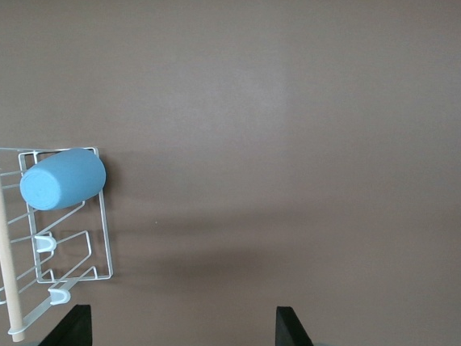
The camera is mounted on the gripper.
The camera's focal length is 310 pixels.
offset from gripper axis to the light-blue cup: Left: 17 centimetres; up: 6 centimetres.
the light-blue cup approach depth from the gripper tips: 24 centimetres.
